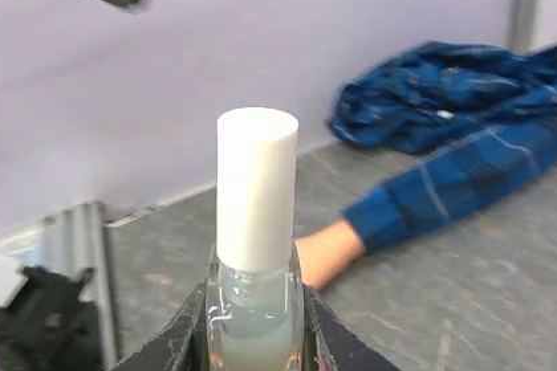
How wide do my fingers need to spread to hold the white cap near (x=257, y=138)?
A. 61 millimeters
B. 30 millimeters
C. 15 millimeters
C
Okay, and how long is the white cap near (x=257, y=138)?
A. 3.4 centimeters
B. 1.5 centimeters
A
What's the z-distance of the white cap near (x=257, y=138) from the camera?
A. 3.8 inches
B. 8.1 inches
A
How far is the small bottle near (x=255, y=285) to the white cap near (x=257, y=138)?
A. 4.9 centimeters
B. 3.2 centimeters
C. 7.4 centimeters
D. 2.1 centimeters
B
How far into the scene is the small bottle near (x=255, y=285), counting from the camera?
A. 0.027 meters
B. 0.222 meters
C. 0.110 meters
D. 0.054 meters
C
